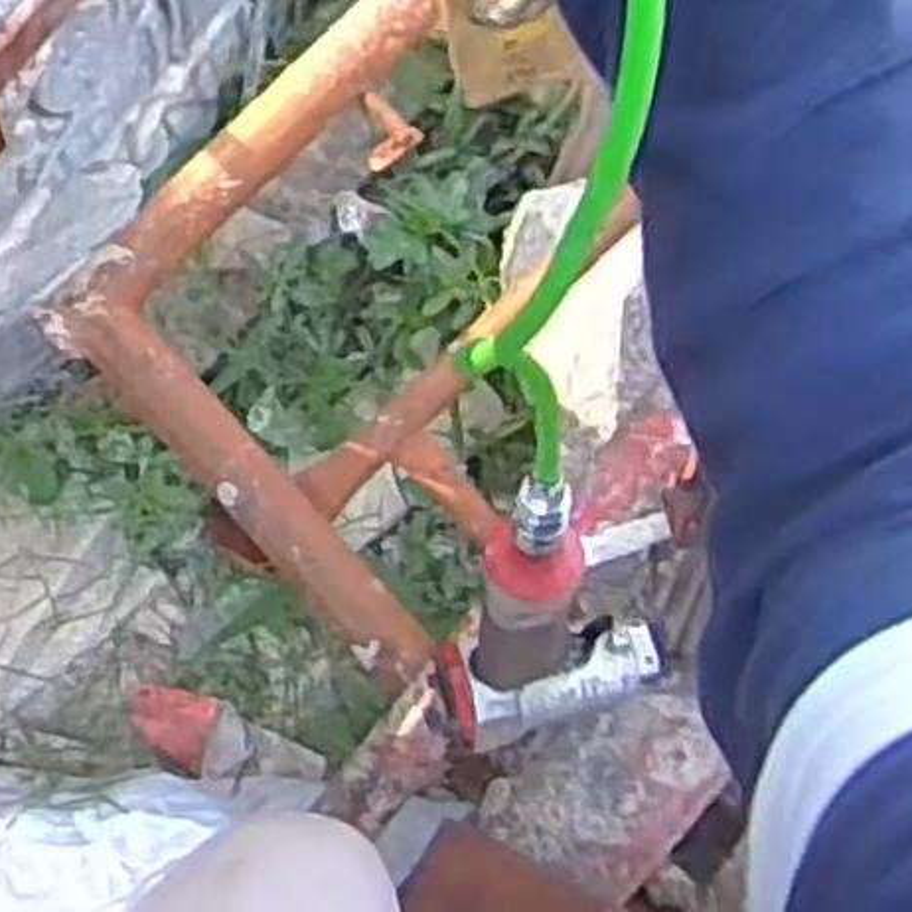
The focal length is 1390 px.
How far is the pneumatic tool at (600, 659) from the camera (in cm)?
63.8
